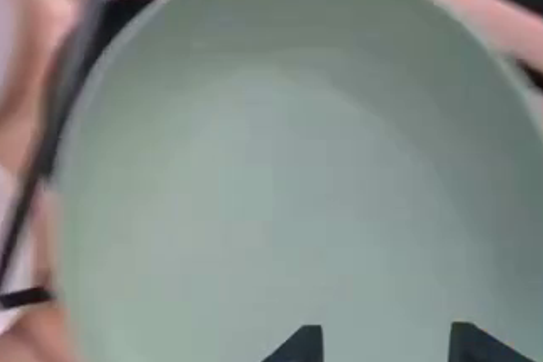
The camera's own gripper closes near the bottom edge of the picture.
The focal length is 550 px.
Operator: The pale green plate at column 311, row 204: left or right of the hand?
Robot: left
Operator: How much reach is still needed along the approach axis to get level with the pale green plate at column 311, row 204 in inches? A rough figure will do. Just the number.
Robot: 4
